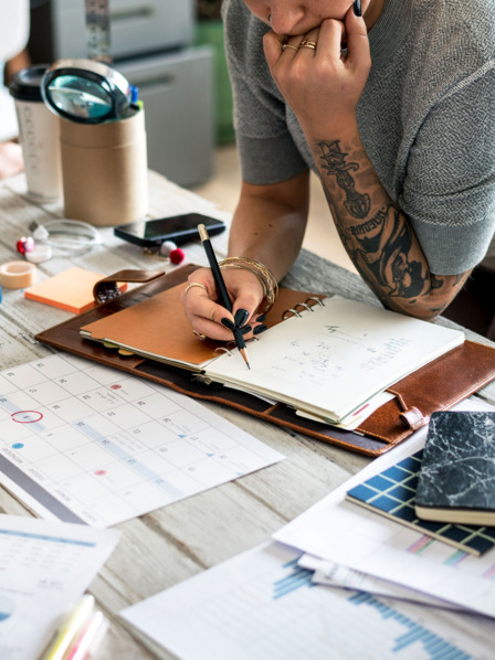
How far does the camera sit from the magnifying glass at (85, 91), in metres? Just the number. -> 1.34
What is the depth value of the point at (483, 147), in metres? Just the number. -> 1.17
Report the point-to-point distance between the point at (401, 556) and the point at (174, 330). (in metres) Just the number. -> 0.34
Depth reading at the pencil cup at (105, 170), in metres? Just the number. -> 1.39
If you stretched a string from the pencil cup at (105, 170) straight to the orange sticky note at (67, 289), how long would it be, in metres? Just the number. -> 0.18
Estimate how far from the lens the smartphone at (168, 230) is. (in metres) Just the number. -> 1.38
